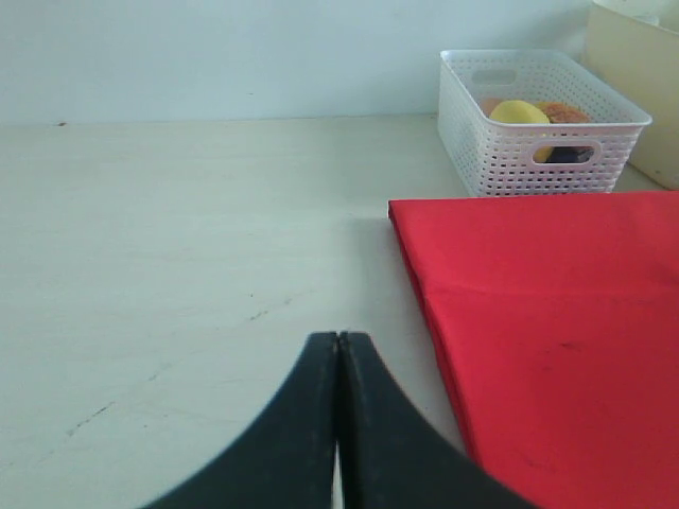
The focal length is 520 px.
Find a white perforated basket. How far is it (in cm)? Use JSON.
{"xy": [491, 153], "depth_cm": 46.2}
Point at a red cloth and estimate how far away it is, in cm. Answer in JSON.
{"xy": [547, 294], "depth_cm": 37.5}
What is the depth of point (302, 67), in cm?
63.7
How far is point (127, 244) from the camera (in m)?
0.447
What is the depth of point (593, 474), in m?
0.269
